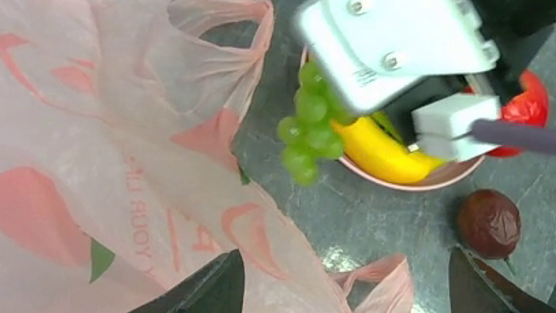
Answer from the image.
With 8cm more along my pointing direction, would I still be short of the red fruit located at (489, 222)?
a) Yes b) No
a
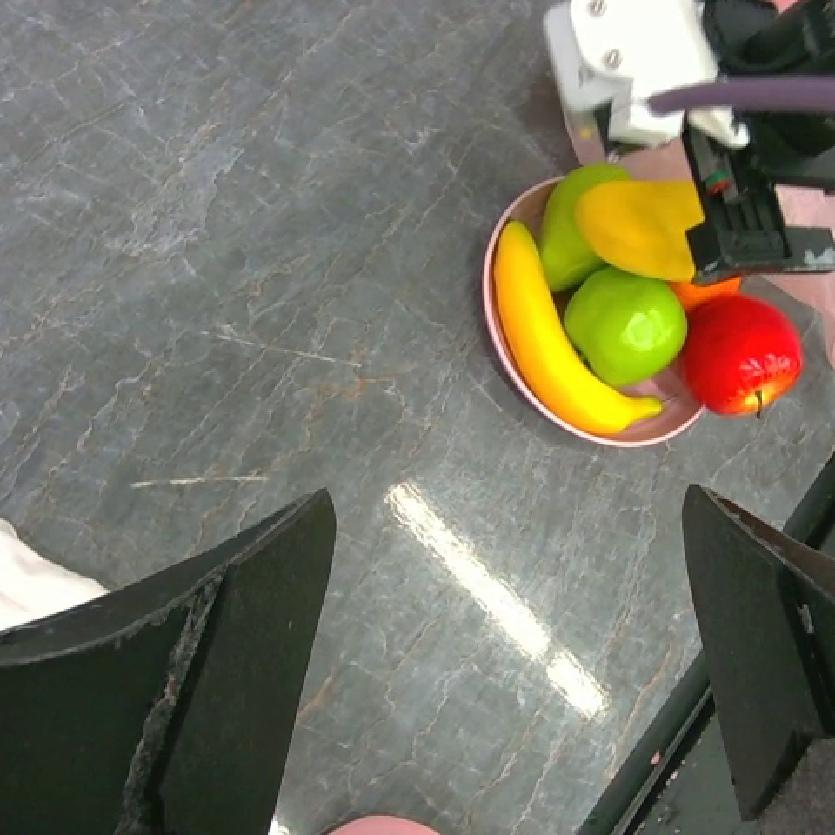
With 10cm more along my pointing direction, would I still be short of the white cloth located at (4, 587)?
a) No b) Yes
a
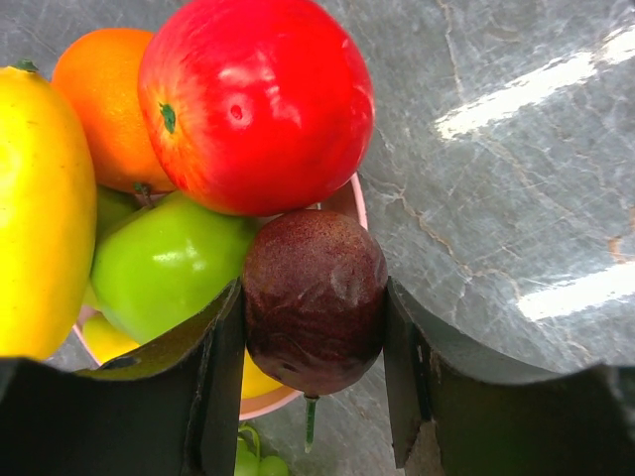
With 6cm more along my pointing direction, would I still be short of the red apple?
a) Yes b) No
b
